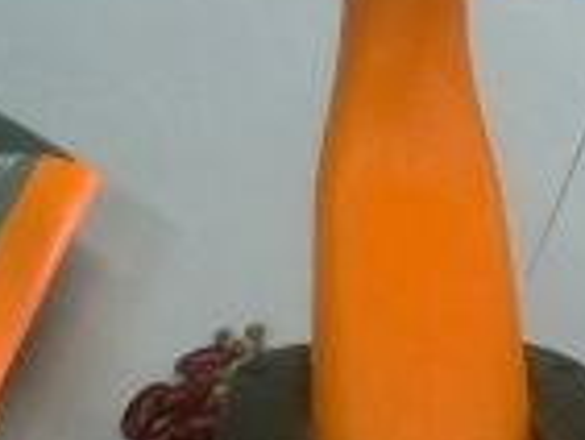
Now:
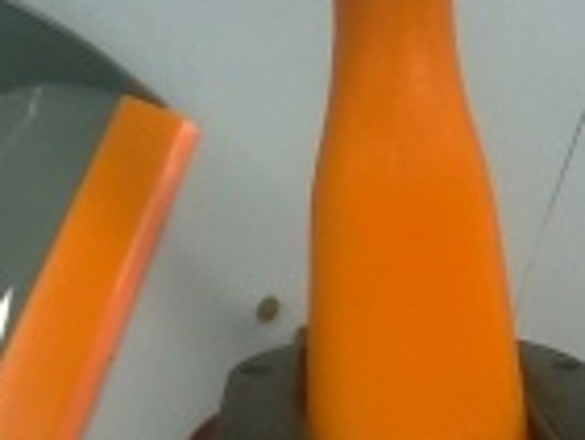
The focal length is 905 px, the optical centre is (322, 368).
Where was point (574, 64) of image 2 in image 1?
hidden
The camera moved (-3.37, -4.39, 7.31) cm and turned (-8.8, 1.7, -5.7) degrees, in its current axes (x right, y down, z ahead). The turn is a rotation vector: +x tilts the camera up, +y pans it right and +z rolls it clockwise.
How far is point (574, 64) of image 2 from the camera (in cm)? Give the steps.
Same point in image 1: hidden, so can't triangulate
Estimated depth ≈ 21.0 cm
